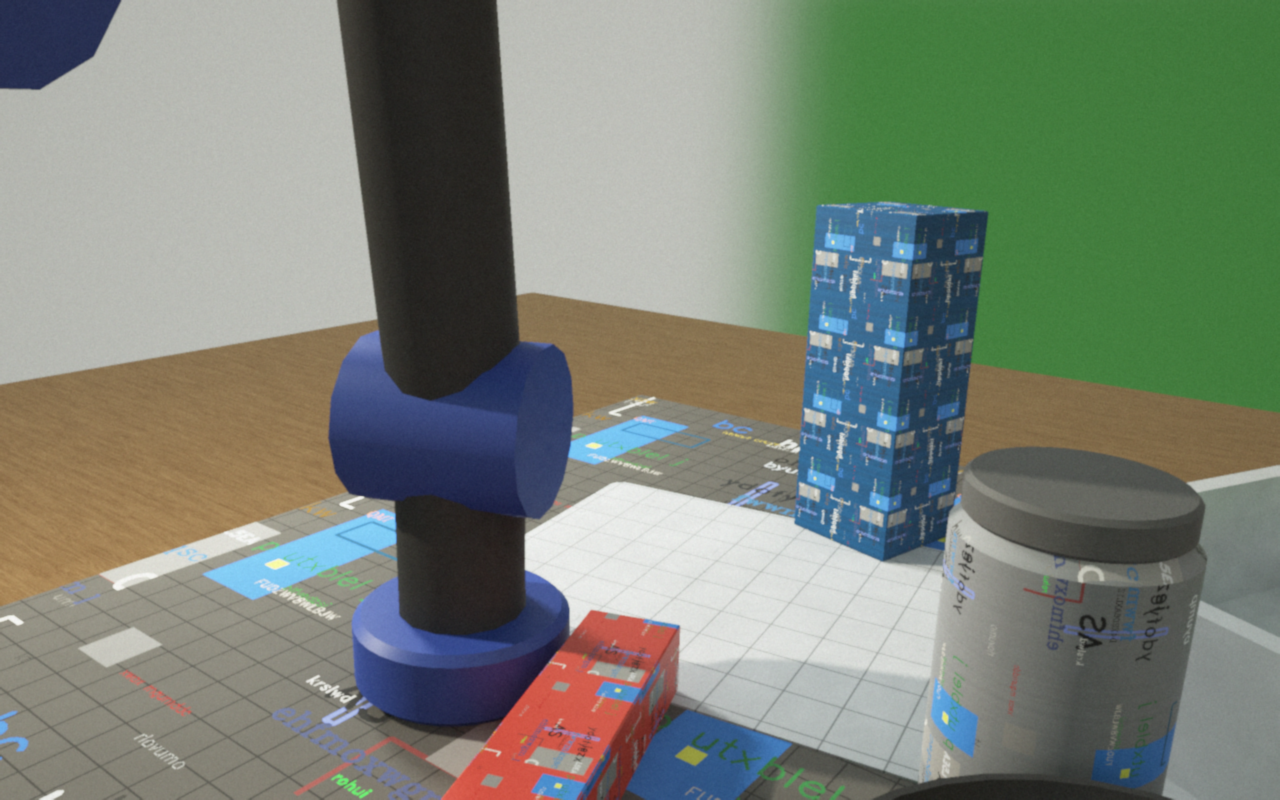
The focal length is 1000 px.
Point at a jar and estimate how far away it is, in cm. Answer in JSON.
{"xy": [1064, 619], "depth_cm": 32.0}
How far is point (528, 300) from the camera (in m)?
6.454
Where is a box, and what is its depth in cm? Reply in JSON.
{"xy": [887, 372], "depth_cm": 58.9}
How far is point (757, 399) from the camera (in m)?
4.288
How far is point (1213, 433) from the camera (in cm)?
397.1
